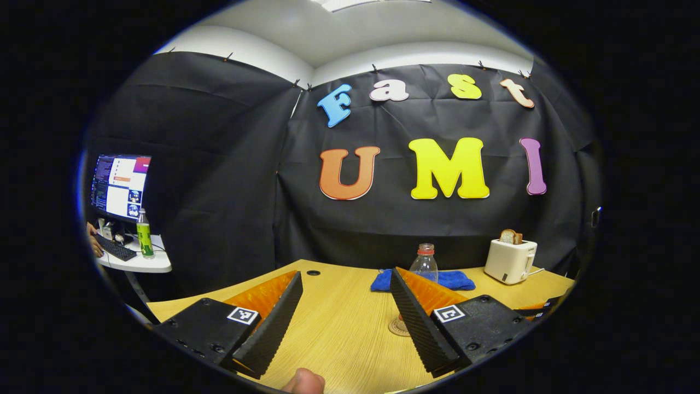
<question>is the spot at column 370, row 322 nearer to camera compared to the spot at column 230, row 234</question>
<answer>yes</answer>
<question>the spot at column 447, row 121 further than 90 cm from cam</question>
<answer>no</answer>
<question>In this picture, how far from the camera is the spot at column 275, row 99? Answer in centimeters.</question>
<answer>89.3 cm or so.</answer>
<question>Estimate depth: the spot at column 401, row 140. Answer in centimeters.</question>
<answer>Somewhere near 69.8 cm.</answer>
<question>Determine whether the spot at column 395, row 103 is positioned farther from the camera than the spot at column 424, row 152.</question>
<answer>yes</answer>
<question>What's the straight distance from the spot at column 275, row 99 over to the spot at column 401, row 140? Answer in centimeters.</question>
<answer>Close to 86.6 cm.</answer>
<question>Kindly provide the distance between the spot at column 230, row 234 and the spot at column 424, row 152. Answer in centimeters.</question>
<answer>~90.9 cm</answer>
